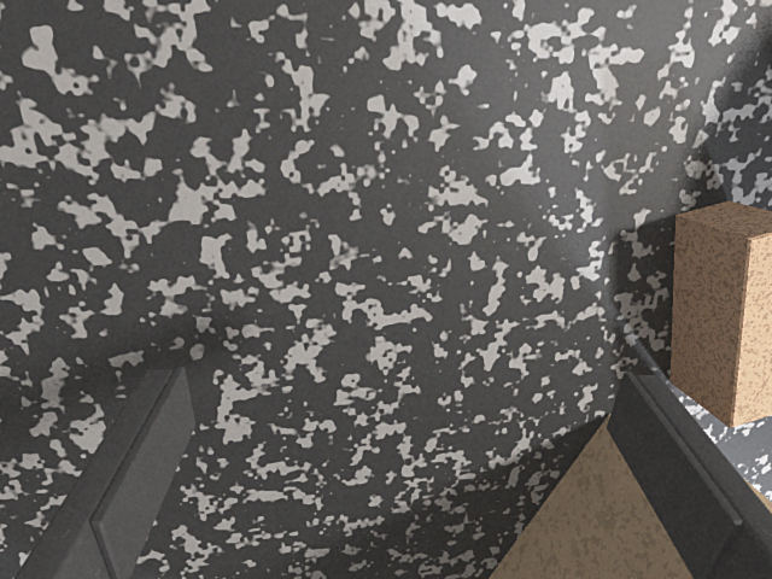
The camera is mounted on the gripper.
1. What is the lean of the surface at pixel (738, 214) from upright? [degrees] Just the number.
0
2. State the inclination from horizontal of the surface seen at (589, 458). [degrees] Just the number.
90
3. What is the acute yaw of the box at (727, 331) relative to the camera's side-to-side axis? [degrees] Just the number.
78
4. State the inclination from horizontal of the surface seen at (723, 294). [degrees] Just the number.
90
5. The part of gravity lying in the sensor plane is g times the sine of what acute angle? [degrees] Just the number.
24
